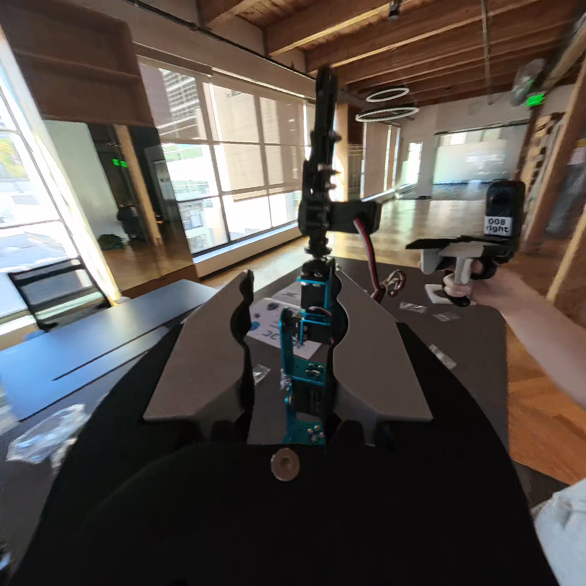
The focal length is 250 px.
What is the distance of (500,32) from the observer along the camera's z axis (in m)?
3.952

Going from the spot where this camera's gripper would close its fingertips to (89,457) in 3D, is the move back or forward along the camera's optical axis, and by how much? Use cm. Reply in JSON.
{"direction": "back", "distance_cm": 9.8}

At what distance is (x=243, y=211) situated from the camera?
183.73 inches

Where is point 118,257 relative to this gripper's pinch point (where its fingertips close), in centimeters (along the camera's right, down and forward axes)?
(-183.1, -36.3, 243.3)

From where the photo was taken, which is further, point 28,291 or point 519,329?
point 28,291

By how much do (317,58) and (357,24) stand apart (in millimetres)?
915

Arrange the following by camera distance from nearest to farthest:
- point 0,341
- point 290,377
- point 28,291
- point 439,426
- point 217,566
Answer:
point 217,566 < point 439,426 < point 290,377 < point 28,291 < point 0,341

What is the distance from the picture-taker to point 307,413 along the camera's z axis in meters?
0.248

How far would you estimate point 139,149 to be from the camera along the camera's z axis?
8.365 ft

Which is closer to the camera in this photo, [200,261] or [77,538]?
[77,538]

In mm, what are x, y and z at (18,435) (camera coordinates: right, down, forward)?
(-515, 267, 461)

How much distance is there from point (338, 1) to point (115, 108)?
309.8 centimetres

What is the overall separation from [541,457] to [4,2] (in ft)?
15.410

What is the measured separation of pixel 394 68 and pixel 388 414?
22.503ft

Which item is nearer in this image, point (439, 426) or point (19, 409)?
point (439, 426)

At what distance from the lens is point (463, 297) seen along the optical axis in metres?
0.403

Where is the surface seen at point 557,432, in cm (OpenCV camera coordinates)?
(152.8, 80.2, 141.9)

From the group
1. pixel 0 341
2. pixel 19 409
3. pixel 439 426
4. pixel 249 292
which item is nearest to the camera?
pixel 439 426

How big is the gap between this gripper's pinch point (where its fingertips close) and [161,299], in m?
1.989

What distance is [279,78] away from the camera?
429.3cm

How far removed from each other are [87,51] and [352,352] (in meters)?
3.687

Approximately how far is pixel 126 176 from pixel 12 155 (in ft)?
3.141

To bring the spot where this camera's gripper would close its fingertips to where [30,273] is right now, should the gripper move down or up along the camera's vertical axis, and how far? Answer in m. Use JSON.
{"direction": "up", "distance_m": 0.127}

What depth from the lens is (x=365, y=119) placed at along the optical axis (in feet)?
12.180

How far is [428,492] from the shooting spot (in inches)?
1.81

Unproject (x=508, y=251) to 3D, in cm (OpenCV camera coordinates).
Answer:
(30.0, -5.7, 34.2)

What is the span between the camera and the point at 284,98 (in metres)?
4.718
